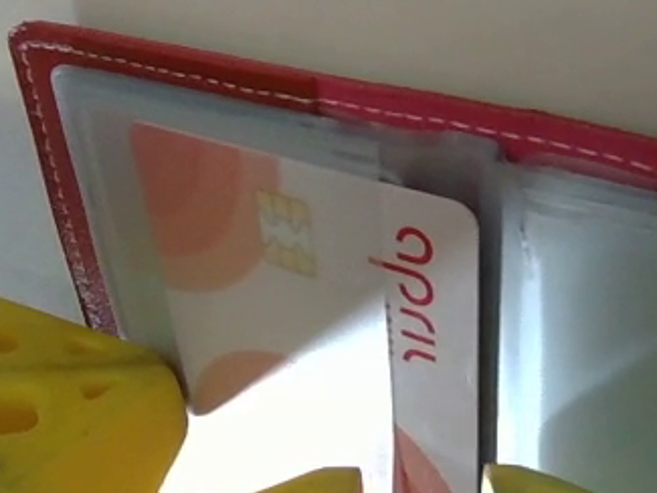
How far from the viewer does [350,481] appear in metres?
0.086

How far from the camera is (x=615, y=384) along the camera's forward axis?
0.293ft

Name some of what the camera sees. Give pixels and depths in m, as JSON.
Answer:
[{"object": "white-and-red credit card", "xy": [427, 285], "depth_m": 0.096}]

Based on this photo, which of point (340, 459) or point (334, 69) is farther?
point (340, 459)

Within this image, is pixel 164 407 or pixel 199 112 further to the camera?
pixel 164 407

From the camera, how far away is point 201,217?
0.117 m

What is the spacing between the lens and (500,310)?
0.094 meters

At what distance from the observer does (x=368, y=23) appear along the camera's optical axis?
94 millimetres

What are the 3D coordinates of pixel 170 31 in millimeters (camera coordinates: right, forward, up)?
(-22, 116, 31)

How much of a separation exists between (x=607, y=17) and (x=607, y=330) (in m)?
0.034

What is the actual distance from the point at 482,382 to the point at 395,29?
1.78 inches

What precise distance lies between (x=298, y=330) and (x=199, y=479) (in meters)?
0.054

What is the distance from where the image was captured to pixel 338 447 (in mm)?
121

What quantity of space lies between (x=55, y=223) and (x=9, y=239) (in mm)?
32

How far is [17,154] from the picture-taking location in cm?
15.7

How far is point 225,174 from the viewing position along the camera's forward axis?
4.34 inches

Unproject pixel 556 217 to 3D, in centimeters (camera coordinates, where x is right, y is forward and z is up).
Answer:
(2.5, 8.4, 0.3)
